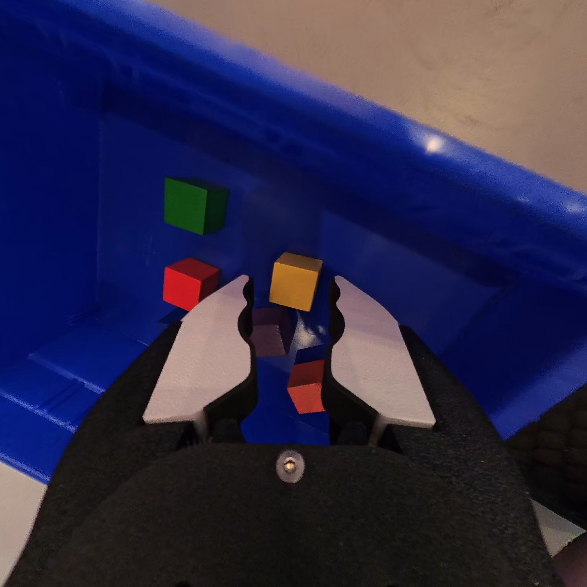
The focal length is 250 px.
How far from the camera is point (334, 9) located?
111 millimetres

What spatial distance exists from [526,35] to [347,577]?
18.4 cm

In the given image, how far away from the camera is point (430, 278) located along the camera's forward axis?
0.145 meters

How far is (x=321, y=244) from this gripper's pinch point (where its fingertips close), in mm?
30

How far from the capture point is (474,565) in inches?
1.51

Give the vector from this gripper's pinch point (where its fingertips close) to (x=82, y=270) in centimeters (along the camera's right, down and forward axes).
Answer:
(-16.1, -1.0, 4.4)

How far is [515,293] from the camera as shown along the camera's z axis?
133mm

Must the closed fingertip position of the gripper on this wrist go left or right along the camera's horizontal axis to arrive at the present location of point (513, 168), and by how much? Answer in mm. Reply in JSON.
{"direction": "right", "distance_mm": 38}

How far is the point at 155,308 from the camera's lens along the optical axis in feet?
0.668

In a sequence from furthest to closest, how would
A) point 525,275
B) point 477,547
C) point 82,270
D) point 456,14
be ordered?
point 82,270 > point 525,275 > point 456,14 > point 477,547

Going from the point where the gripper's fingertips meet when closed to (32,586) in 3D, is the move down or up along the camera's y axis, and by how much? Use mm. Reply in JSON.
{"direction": "down", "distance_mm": 53}

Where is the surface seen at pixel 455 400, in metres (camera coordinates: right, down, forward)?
(0.044, 0.029, 0.067)

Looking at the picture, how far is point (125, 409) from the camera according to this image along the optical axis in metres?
0.063

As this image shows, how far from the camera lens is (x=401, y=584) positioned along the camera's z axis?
1.44 inches

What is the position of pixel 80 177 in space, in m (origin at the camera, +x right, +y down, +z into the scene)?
(-0.136, -0.074, 0.157)

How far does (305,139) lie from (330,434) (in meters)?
0.224

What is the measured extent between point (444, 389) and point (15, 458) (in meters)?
0.222

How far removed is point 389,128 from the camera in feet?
0.143

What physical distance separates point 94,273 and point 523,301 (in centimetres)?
28.9

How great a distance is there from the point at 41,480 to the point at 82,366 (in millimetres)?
73

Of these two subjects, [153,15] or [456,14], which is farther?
[456,14]

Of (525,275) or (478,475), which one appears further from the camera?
(525,275)

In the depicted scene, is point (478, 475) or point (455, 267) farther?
point (455, 267)

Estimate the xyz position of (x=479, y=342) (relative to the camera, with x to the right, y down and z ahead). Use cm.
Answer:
(10.7, 2.8, 14.1)

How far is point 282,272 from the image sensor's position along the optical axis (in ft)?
0.448

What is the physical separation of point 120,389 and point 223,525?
46 millimetres

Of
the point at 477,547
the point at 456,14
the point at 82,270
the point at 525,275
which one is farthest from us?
the point at 82,270
